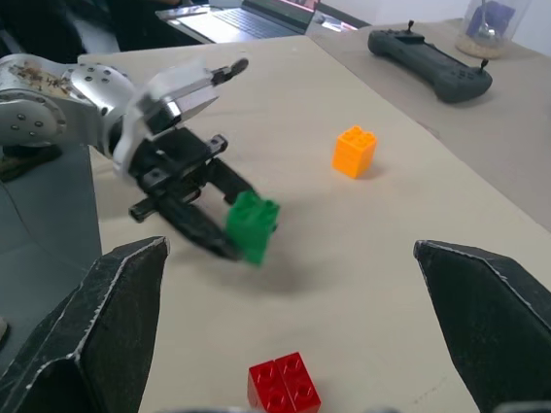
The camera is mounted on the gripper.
Operator: camera to point (180, 157) distance pls
Robot: 10.8 inches
Operator: camera to point (366, 170) distance pls
Robot: 16.3 inches
Operator: camera to point (512, 319) distance pls
Robot: 2.7 inches
Operator: camera to point (292, 388) distance pls
Robot: 8.2 inches
Operator: camera to point (42, 116) distance pls
Robot: 10.9 inches
Operator: camera to point (488, 364) distance pls
Robot: 2.9 inches
Operator: Find the real distance, not the image one, between point (42, 116) and point (488, 364).
Robot: 12.1 inches
